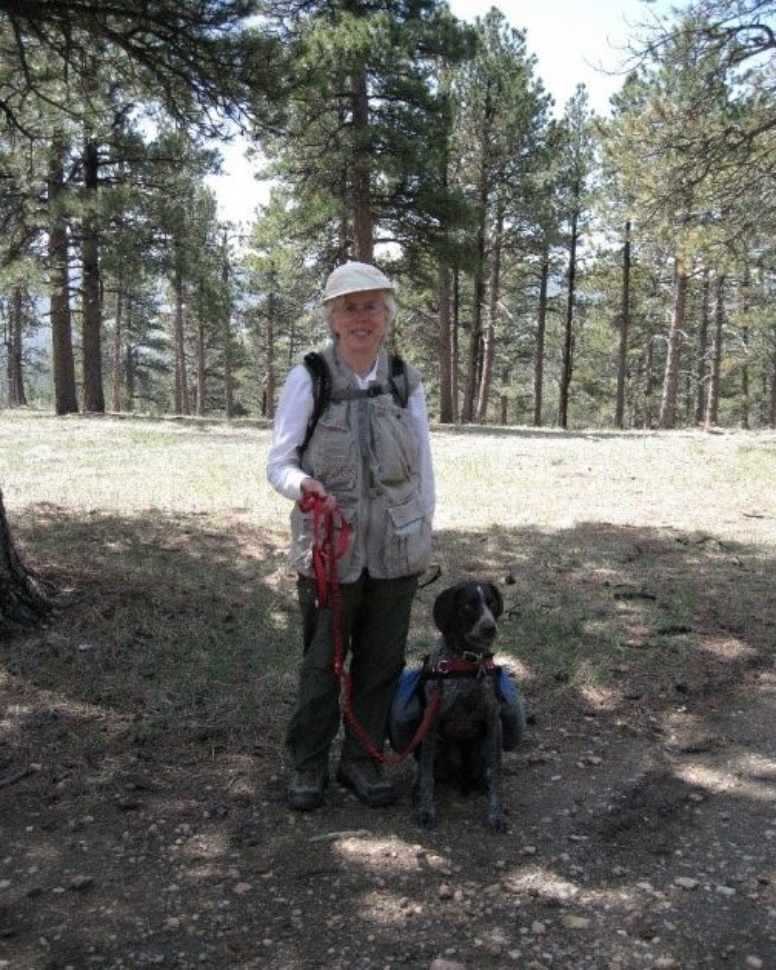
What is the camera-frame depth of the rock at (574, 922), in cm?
244.7
